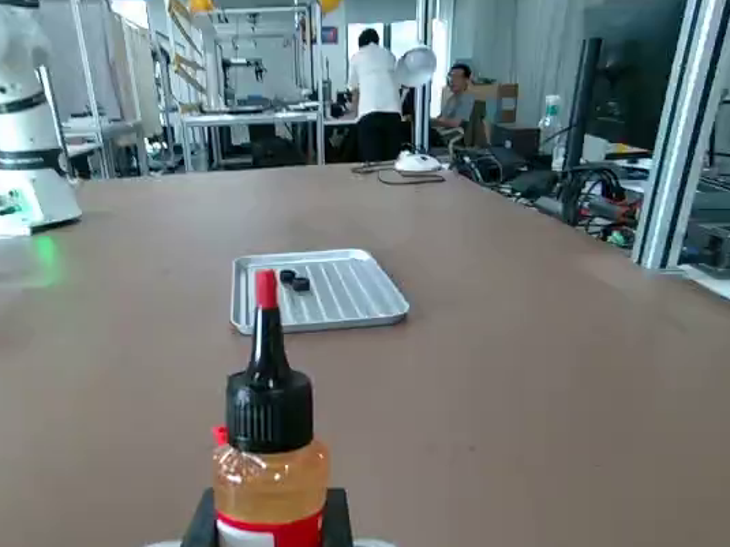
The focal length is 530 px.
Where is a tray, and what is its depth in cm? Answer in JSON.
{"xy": [352, 295], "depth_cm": 64.3}
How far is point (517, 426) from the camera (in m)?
0.40
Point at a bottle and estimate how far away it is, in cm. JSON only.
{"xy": [270, 465], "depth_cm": 12.3}
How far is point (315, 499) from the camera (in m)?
0.12
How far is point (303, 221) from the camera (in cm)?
103.3
